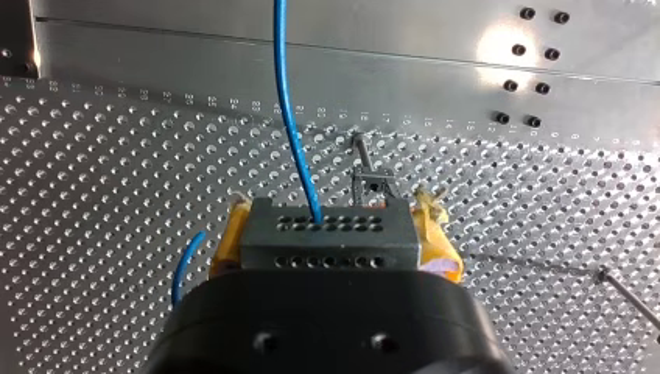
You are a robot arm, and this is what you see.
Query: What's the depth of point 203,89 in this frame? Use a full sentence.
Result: The camera is separated from point 203,89 by 18.3 inches.
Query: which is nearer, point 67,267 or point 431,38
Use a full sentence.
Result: Of point 67,267 and point 431,38, the camera is closer to point 431,38.
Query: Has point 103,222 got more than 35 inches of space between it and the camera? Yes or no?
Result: No
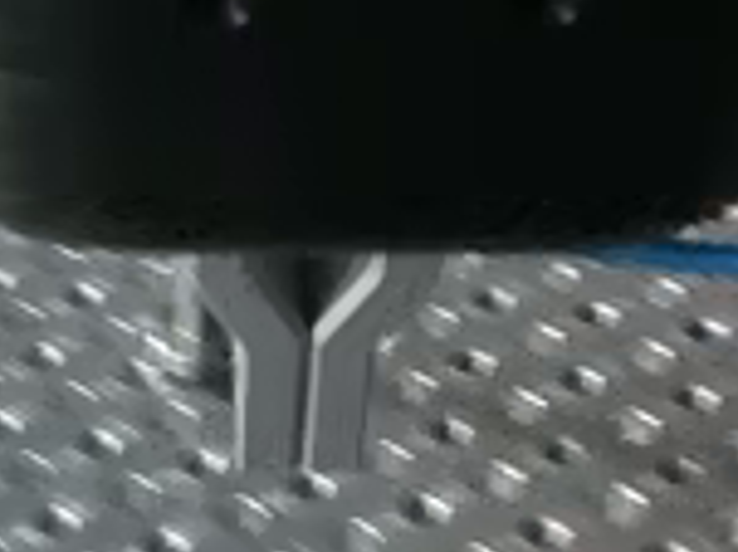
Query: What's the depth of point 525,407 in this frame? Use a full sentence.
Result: The camera is separated from point 525,407 by 10.9 inches.
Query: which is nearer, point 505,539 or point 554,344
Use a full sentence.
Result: Of point 505,539 and point 554,344, the camera is closer to point 505,539.
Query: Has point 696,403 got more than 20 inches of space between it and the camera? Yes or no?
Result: No
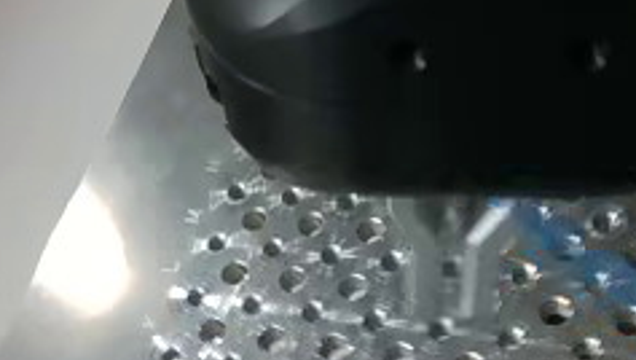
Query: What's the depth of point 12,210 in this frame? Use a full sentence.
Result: The camera is separated from point 12,210 by 56.0 inches.
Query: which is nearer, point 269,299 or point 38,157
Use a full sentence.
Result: Of point 269,299 and point 38,157, the camera is closer to point 269,299.
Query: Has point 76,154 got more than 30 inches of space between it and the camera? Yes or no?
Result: Yes
